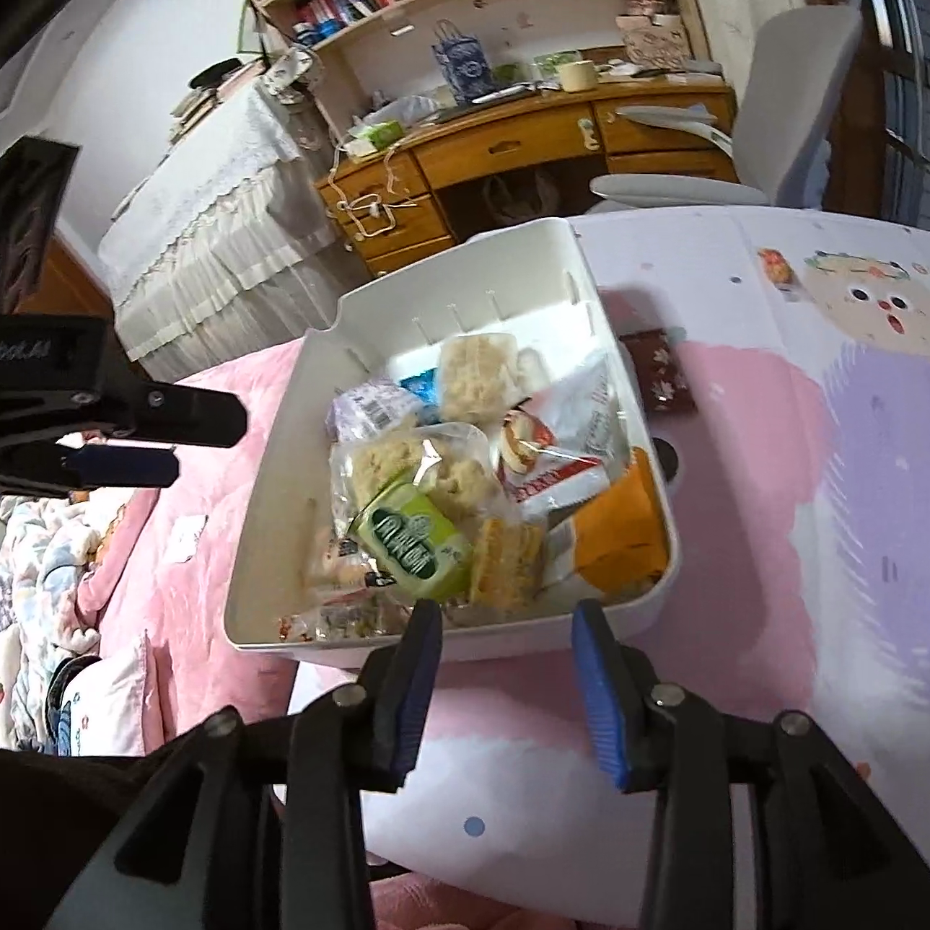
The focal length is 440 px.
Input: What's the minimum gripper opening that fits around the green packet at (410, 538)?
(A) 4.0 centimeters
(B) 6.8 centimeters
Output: (A) 4.0 centimeters
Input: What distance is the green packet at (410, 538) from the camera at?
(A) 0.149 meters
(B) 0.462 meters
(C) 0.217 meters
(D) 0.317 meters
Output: (C) 0.217 meters
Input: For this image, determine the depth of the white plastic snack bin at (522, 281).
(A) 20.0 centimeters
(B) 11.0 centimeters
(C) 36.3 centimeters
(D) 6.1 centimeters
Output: (C) 36.3 centimeters
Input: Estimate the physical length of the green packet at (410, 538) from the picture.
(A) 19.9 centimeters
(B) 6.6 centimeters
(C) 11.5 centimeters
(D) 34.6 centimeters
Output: (B) 6.6 centimeters
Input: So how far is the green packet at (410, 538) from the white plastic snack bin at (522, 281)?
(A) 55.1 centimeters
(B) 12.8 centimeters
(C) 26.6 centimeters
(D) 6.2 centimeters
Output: (C) 26.6 centimeters
